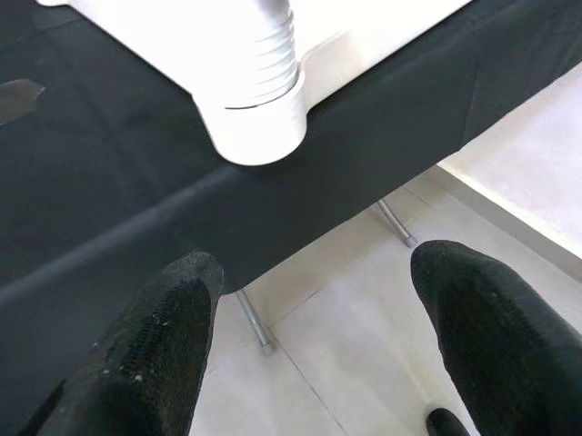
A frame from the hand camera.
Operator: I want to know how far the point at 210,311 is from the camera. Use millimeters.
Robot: 89 millimeters
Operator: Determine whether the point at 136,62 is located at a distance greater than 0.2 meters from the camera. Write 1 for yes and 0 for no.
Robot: 1
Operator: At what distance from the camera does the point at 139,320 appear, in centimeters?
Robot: 6.8 centimeters
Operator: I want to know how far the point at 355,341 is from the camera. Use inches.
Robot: 34.8 inches
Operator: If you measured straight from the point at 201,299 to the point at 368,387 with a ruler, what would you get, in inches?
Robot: 33.2 inches
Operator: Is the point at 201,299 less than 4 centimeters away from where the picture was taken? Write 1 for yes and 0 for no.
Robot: 0
